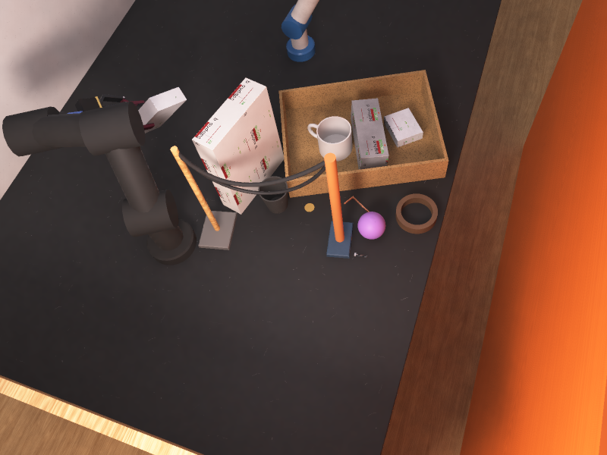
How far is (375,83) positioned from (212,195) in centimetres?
53.9

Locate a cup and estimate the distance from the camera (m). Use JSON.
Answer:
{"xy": [278, 204], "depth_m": 1.328}

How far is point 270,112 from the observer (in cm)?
128.3

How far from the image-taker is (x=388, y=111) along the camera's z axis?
1491 mm

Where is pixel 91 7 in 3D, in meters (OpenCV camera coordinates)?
(-0.652, -0.675, 1.657)

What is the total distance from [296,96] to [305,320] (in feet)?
2.065

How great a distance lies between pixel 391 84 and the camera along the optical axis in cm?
148.1

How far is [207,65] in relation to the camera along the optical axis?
165.9 cm

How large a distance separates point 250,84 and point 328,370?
66.2 cm

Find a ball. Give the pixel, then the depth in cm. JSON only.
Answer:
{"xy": [371, 225], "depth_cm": 126.4}

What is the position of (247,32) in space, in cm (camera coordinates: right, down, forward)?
(-17.6, -61.6, 170.6)

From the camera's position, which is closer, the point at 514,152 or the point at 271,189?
the point at 271,189

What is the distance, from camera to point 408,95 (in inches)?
59.46

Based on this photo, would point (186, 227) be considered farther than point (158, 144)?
No

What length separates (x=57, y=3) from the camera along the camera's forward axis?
152.7cm

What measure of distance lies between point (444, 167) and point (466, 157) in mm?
965

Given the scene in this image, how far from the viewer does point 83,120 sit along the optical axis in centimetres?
105.5

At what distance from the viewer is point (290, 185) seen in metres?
1.350

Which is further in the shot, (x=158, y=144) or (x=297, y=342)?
(x=158, y=144)
